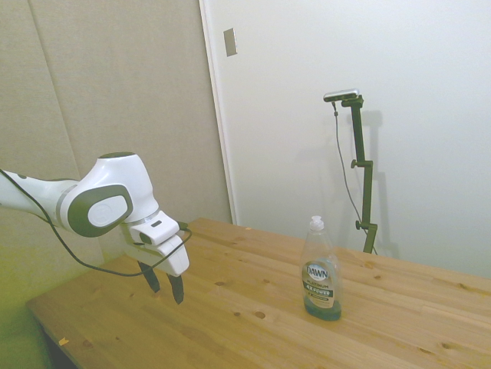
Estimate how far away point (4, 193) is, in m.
0.502
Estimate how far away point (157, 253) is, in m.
0.619
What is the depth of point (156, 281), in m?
0.724
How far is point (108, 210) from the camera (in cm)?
52.4
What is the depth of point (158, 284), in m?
0.730
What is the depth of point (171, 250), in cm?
58.7
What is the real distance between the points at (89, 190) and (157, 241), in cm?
15.2
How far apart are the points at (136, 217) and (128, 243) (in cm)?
13.7
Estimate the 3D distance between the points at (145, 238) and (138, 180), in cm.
11.5
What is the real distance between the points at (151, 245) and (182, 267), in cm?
7.7
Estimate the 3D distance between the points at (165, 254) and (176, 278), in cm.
9.1
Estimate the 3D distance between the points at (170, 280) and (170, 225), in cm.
12.9
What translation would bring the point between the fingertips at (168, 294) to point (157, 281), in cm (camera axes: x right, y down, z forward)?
-3.2, -2.3, 2.2
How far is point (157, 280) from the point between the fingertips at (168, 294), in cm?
4.7
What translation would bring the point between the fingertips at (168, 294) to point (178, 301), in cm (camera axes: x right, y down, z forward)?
3.2, 0.2, -3.7
